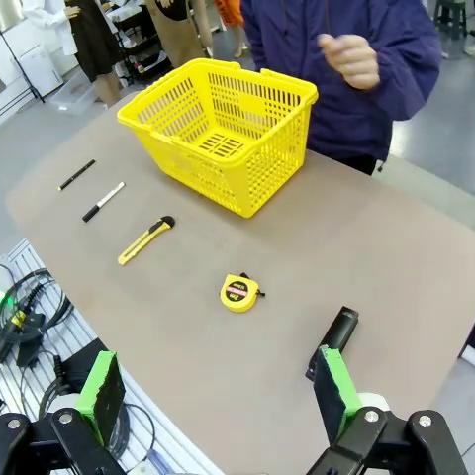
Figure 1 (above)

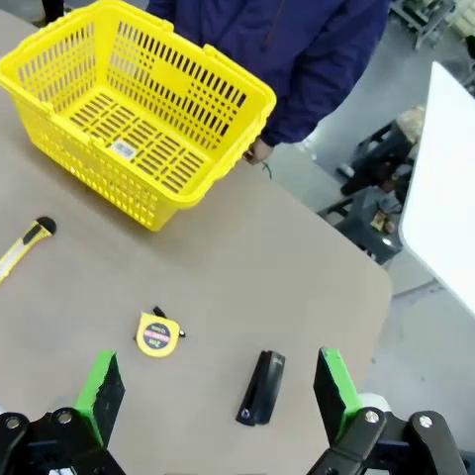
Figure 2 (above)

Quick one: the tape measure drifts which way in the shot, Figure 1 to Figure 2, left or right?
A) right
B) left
B
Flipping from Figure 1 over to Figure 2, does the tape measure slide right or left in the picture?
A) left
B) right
A
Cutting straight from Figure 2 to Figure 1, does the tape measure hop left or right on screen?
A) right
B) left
A
